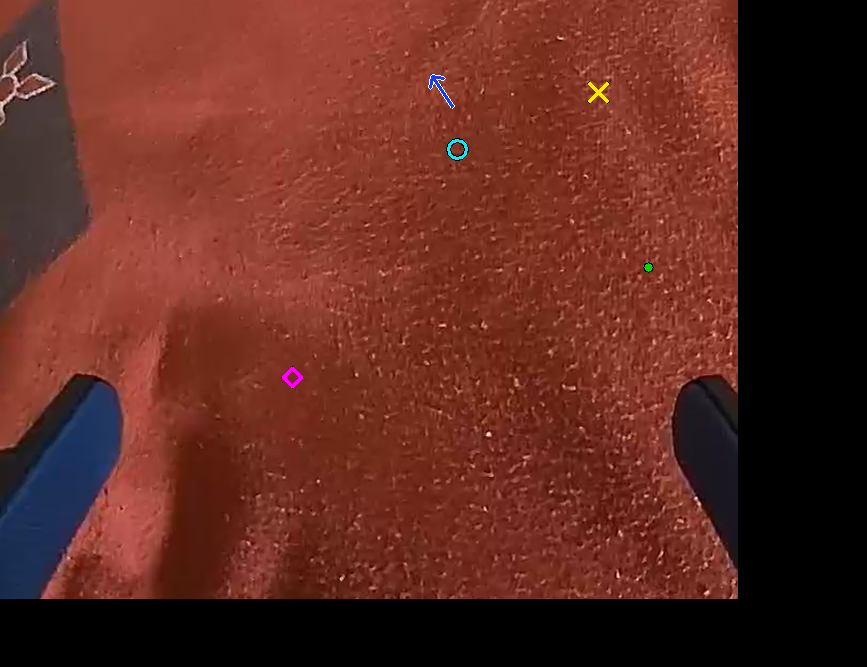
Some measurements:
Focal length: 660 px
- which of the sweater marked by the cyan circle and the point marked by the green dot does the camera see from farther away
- The sweater marked by the cyan circle.
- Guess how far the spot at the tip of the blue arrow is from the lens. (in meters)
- 0.218 meters.
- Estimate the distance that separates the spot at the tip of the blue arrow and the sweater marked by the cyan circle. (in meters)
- 0.033 meters.
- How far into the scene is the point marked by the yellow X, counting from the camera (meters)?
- 0.189 meters.
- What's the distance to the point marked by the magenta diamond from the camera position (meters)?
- 0.197 meters.
